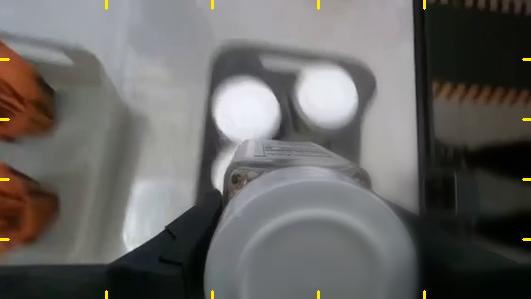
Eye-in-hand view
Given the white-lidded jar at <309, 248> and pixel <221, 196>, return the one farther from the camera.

Pixel <221, 196>

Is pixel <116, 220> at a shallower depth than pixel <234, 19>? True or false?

True

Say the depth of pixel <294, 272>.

7 centimeters

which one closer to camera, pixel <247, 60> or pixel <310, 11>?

Pixel <247, 60>

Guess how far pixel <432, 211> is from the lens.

32 centimeters

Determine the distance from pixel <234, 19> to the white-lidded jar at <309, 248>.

33 centimeters

